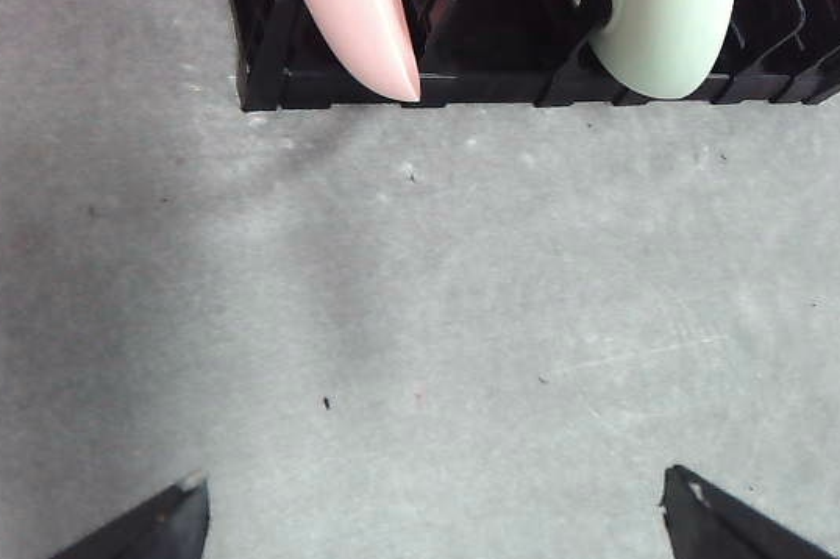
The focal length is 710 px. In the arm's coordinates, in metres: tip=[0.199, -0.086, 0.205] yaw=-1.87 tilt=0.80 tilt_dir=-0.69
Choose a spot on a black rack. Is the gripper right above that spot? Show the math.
Black rack: pixel (500, 32)
Going straight down, the gripper lands at: (273, 550)
Error right in the picture ≈ 0.100 m
Error up in the picture ≈ 0.274 m
Picture right, in the arm's axes = (cos(yaw), sin(yaw)) = (cos(-1.87), sin(-1.87)) = (-0.295, -0.956)
Picture up, in the arm's axes = (-sin(yaw), cos(yaw)) = (0.956, -0.295)
Move = error right * picture right + error up * picture up = 0.100 * (-0.295, -0.956) + 0.274 * (0.956, -0.295) = (0.232, -0.176) m
Target = tip + move = (0.199, -0.086) + (0.232, -0.176) = (0.431, -0.262) m
Distance to move = sqrt(0.232^2 + (-0.176)^2) = 0.291 m
Lined up (within 0.02 m)? 0.291 >= 0.02, so no
